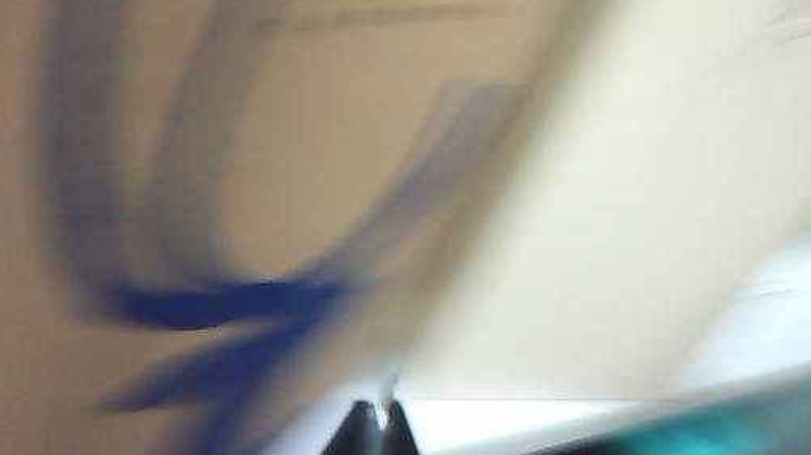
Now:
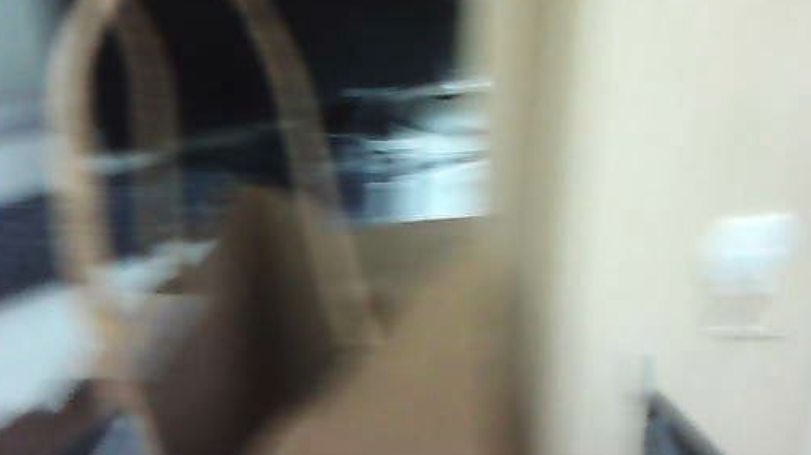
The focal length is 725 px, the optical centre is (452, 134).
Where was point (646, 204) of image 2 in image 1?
out of view
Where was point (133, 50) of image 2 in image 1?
out of view
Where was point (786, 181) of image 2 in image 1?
out of view
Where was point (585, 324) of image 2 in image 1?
out of view
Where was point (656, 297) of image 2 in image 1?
out of view
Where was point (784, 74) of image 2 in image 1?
out of view
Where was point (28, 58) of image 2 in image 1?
out of view
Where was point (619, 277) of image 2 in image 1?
out of view
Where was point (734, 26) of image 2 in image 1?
out of view
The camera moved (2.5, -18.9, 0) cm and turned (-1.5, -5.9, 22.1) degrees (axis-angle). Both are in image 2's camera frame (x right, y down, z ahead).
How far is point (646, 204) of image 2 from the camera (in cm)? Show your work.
In image 1: out of view, so can't triangulate
Estimated depth ~ 25.7 cm
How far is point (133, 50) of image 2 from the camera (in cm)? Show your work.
In image 1: out of view, so can't triangulate
Estimated depth ~ 59.9 cm
